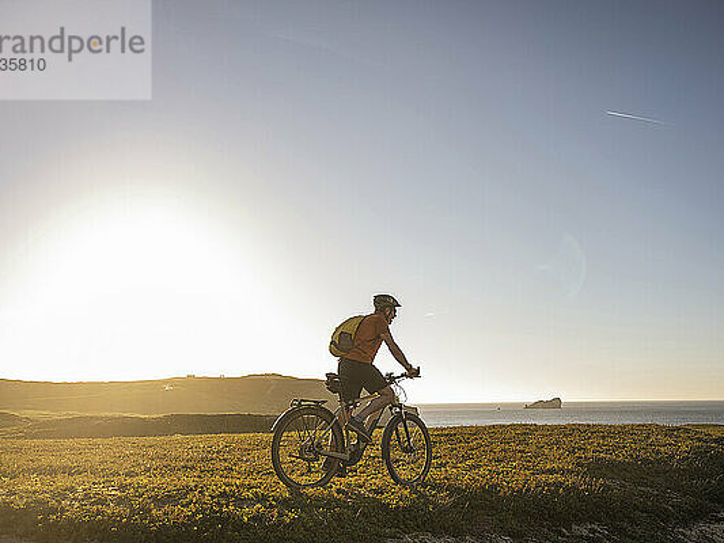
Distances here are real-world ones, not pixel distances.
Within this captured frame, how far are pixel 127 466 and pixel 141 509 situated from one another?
17.6 ft

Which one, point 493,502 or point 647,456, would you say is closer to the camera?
point 493,502

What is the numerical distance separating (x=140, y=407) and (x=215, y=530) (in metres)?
68.3

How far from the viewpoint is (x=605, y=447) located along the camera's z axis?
19797mm

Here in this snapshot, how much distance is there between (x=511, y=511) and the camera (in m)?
12.3

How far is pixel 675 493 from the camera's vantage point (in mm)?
15745

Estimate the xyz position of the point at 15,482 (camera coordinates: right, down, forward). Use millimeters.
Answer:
(-7383, 4515, 12786)

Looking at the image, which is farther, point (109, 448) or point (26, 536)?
point (109, 448)

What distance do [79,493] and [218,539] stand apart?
3646 mm

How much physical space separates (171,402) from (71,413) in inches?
1041

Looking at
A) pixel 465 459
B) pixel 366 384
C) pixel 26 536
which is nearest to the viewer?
pixel 26 536

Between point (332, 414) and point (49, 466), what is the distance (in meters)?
8.63

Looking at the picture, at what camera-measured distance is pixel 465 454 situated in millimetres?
17955

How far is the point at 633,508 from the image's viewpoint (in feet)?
45.8

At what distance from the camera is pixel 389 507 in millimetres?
11182

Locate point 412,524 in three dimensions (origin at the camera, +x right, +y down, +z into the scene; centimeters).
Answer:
(90, 456, 1085)

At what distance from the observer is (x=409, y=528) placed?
1076 centimetres

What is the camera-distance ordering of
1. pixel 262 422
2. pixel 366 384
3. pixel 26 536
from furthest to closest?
pixel 262 422
pixel 366 384
pixel 26 536

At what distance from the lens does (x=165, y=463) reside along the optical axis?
1574 cm

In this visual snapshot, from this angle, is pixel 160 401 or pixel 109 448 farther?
pixel 160 401

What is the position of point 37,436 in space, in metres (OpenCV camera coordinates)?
(-16.16, 8.25, 29.88)

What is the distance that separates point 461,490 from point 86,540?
7.17m

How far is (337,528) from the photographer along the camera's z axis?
10209 mm
